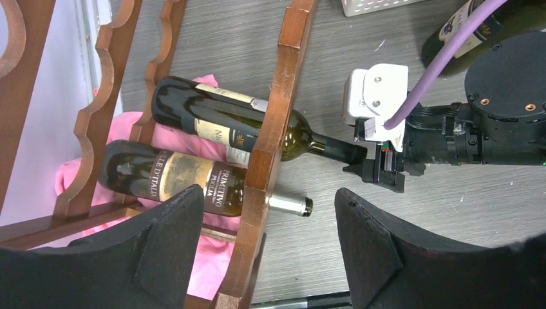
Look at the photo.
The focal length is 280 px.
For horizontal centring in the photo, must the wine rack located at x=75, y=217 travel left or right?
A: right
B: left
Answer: A
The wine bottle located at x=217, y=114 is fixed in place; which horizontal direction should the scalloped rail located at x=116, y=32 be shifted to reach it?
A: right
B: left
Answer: A
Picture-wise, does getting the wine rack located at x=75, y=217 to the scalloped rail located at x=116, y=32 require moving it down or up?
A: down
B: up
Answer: B
